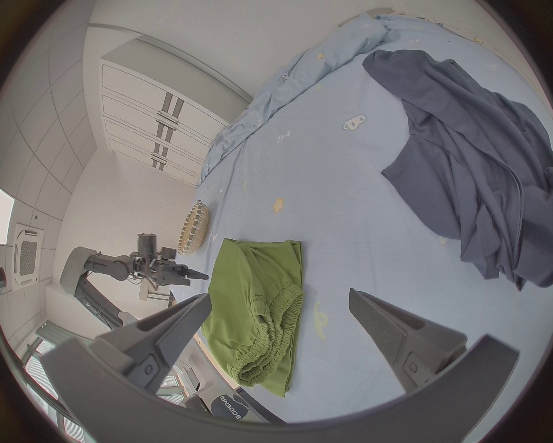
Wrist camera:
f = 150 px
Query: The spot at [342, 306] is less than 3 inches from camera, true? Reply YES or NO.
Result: NO.
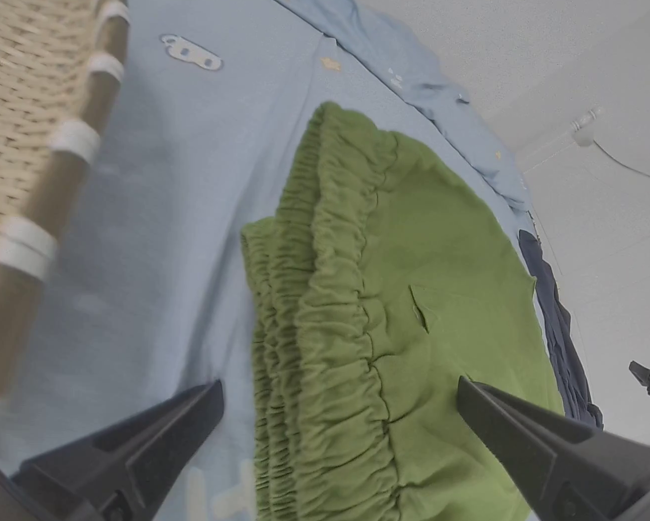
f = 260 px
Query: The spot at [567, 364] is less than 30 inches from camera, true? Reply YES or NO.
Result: YES.
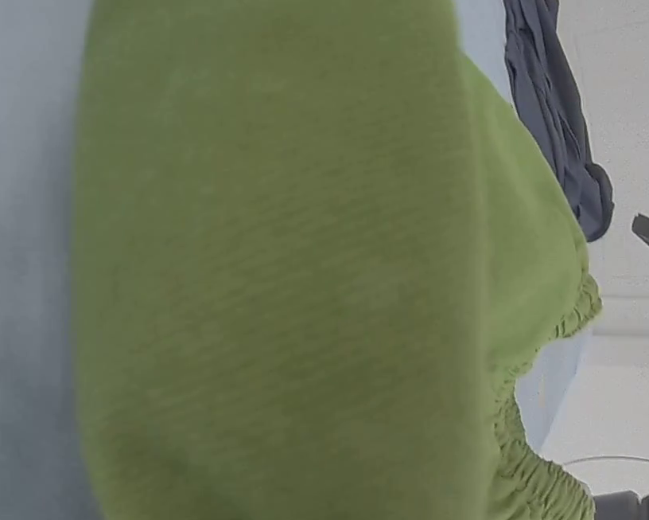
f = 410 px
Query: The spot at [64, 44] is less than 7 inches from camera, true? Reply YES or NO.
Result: YES.
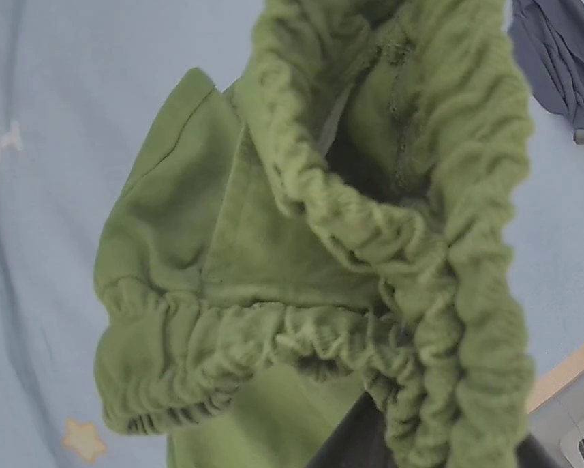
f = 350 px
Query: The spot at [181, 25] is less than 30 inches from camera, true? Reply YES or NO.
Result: YES.
